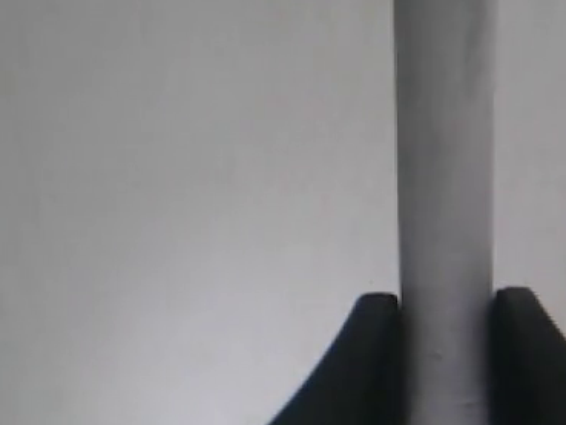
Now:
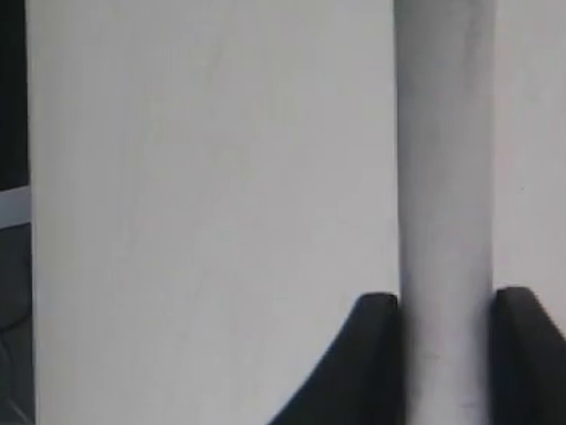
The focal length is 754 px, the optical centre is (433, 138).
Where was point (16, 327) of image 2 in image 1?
out of view
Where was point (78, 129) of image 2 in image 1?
out of view
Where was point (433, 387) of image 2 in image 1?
moved
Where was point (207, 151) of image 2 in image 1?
out of view
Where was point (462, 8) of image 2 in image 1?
moved
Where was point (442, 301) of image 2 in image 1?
moved
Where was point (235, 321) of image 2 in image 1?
out of view
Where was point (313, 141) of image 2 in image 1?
out of view
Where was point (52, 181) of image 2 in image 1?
out of view
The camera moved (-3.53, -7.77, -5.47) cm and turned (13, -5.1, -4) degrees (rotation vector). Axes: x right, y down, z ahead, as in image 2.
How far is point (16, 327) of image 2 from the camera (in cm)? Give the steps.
Same point in image 1: out of view, so can't triangulate
Depth ~ 111.0 cm
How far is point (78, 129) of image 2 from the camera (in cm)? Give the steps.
Same point in image 1: out of view, so can't triangulate
Depth ~ 26.8 cm
